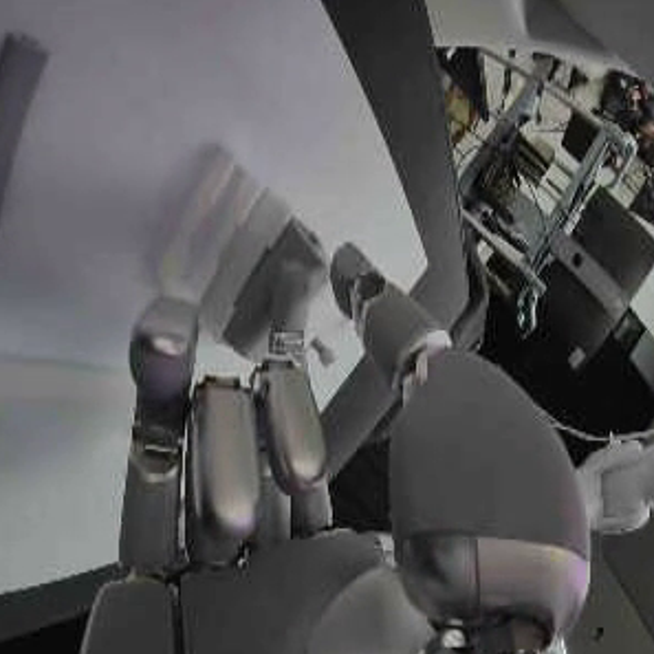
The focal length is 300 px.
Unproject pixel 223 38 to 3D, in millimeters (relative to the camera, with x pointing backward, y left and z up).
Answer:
(-84, 36, 83)

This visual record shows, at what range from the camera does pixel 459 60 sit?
34.84 inches

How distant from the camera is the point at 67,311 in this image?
0.10m

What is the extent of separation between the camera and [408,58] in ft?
0.47

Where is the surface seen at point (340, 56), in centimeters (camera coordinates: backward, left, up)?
(-11.6, -0.6, 10.0)

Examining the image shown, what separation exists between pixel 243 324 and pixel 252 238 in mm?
34

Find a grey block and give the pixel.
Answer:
(269,293)

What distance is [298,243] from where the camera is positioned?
0.14 m

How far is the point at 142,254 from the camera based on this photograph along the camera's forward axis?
4.31 inches

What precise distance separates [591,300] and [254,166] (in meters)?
1.29

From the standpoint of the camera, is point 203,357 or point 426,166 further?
point 426,166

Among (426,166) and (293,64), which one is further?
(426,166)

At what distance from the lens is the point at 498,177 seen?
1067 mm

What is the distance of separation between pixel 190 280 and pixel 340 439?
45.1 centimetres

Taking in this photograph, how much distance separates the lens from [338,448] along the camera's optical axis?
568 mm

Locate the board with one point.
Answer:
[97,56]

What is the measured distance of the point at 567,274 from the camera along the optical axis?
95.6 cm

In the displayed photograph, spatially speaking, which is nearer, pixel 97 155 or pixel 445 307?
pixel 97 155

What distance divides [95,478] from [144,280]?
0.12 meters
